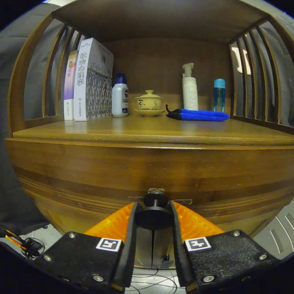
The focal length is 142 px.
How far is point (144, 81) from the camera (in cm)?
44.9
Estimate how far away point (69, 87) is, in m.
0.30
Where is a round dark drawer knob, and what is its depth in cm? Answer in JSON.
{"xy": [154, 217], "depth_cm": 11.4}
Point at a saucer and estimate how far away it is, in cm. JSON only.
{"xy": [150, 113], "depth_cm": 36.7}
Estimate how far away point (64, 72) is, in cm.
27.7
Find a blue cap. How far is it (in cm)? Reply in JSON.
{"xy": [120, 79], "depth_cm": 33.3}
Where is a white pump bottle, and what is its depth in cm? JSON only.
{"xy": [189, 89], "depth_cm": 37.2}
